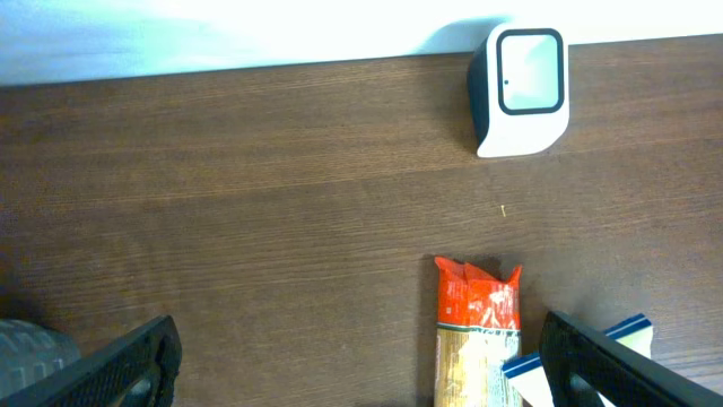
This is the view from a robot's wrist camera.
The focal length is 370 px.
[request] What lateral correction lines the TCP up with the long orange-tipped packet? Tell me briefly.
[reply] It's 112 millimetres right.
[request] How far forward must the end effector still travel before its fingertips come level with the long orange-tipped packet? Tell me briefly.
[reply] I'd say 203 millimetres.
